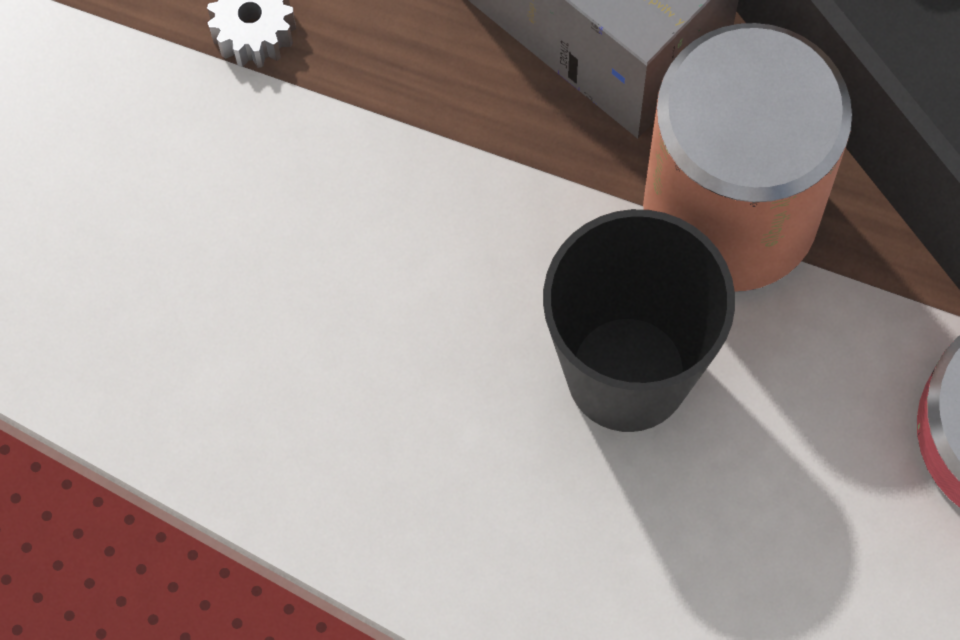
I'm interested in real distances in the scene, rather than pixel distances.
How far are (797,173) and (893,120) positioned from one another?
78 millimetres

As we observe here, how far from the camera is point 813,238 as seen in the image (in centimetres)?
97.9

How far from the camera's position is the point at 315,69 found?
3.360 feet

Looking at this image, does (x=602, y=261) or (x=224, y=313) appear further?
(x=224, y=313)

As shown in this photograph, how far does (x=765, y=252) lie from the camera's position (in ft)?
3.092

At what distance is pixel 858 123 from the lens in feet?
3.215

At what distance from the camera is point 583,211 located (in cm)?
100.2

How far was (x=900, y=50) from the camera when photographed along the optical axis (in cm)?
102.0

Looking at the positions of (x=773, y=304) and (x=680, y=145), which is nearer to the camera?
(x=680, y=145)

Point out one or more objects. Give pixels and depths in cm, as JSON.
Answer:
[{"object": "gear", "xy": [252, 35], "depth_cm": 101.1}, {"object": "can", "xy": [749, 145], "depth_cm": 89.1}]

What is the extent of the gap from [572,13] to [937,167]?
15.9 centimetres

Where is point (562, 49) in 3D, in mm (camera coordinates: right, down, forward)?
(35, -114, 995)

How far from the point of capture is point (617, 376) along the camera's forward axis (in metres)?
0.973

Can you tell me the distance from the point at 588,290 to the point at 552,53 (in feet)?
0.396

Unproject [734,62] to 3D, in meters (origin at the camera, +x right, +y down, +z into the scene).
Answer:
(0.097, -0.098, 0.902)

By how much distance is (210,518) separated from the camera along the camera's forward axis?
96.0 cm

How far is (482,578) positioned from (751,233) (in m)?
0.176
